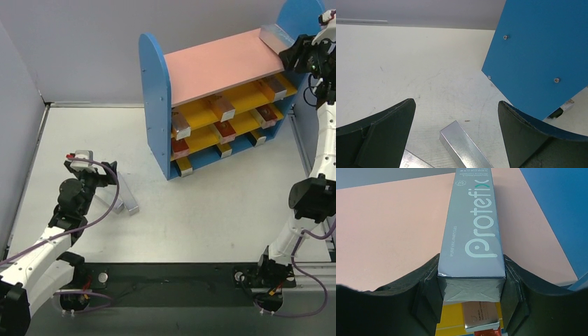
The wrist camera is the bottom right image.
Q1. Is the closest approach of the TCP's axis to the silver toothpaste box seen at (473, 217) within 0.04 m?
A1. yes

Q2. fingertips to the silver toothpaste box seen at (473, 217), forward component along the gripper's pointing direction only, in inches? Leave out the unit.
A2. 1.0

